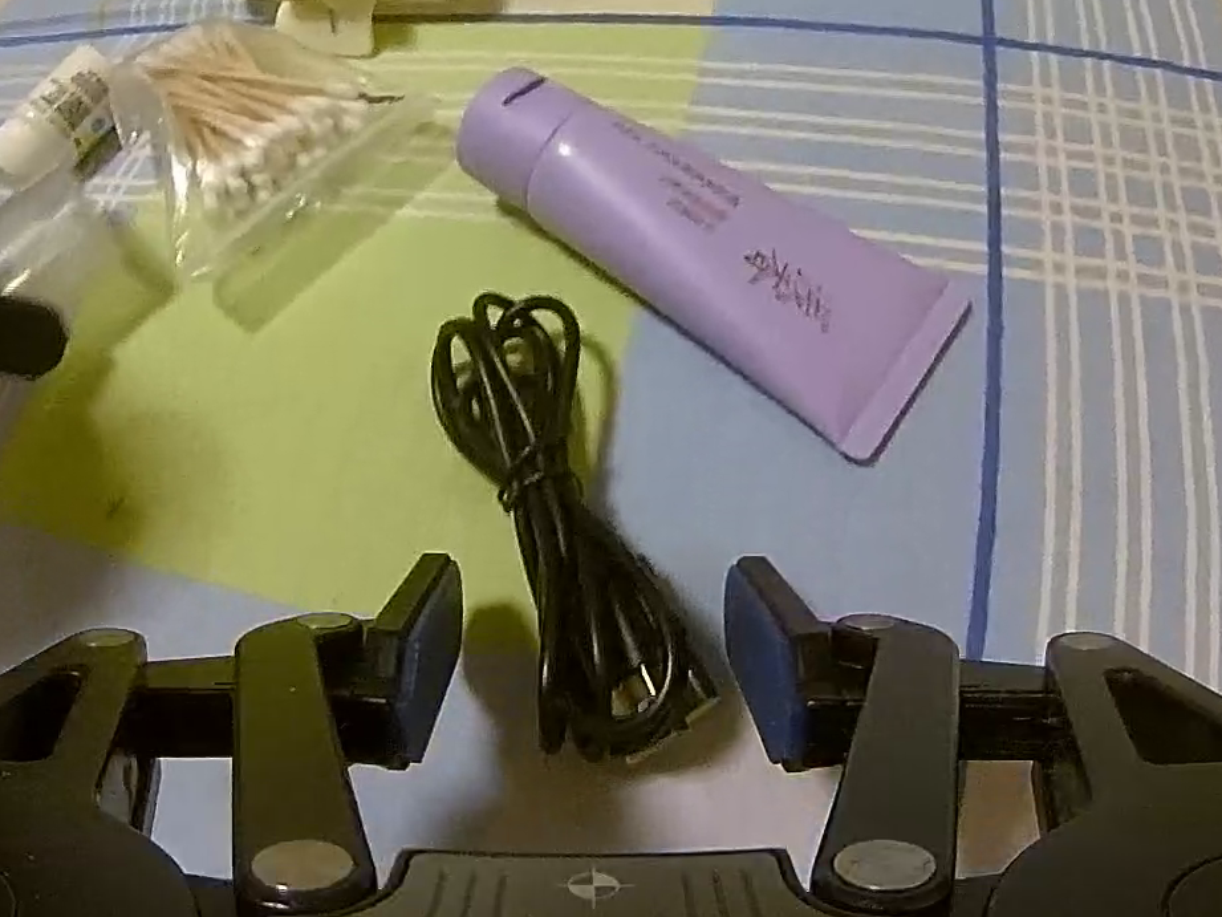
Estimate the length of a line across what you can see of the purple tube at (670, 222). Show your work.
Real size ≈ 11.3 cm
Opposite edges: (473, 97), (925, 384)
Size in pixels = sqrt((925 - 473)^2 + (384 - 97)^2) = 535 px
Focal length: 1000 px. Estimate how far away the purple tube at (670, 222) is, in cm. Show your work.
Distance from the camera = focal length * real size / size in pixels = 1000 * 11.3 / 535 = 21.1 cm
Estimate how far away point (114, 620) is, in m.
0.19
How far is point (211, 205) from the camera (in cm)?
23.0
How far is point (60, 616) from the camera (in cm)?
19.0
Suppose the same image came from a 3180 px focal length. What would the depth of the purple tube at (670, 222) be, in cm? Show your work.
Distance from the camera = focal length * real size / size in pixels = 3180 * 11.3 / 535 = 67.2 cm
